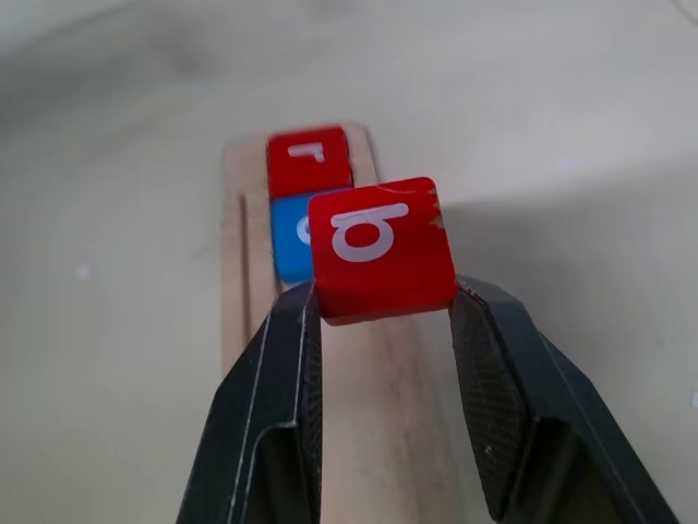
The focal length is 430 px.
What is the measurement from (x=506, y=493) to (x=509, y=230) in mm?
98

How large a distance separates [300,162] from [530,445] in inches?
5.31

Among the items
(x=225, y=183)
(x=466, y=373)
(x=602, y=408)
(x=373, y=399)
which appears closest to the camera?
(x=602, y=408)

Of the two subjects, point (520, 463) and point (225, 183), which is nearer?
point (520, 463)

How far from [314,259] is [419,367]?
0.051 m

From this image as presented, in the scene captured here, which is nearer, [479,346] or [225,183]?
[479,346]

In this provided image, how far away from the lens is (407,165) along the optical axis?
0.168 metres

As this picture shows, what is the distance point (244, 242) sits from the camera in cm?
15.8

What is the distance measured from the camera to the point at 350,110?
0.185m

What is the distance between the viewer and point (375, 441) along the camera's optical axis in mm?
120

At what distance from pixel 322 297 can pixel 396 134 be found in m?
0.099

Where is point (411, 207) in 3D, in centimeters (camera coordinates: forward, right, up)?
(10.6, 1.7, 1.3)

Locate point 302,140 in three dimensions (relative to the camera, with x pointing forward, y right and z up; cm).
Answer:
(17.5, -1.7, 4.9)

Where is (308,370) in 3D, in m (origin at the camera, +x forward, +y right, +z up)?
(0.068, -0.006, -0.017)

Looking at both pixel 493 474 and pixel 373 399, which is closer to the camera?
pixel 493 474

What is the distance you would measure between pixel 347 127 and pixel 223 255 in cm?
7.5

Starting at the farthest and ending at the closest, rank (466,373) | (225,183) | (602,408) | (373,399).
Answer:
(225,183) → (373,399) → (466,373) → (602,408)

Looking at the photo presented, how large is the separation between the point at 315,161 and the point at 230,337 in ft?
0.247

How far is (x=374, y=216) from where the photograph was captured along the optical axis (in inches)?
4.18

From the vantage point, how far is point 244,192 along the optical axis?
17.0 cm

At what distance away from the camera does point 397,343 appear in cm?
13.4

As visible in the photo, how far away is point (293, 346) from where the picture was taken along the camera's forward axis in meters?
0.071

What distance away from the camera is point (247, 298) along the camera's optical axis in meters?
0.147
